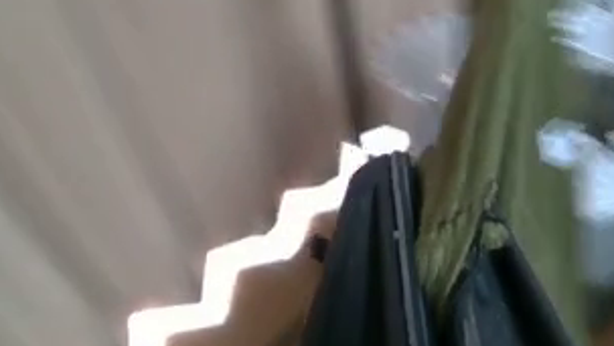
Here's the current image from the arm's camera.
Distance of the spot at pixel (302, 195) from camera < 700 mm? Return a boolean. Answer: False
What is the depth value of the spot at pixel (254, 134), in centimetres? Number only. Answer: 117
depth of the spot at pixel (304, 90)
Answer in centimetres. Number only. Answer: 120
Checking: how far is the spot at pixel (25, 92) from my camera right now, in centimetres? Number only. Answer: 87
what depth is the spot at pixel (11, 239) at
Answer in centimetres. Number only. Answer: 94
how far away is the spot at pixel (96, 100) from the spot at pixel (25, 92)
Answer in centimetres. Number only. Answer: 9
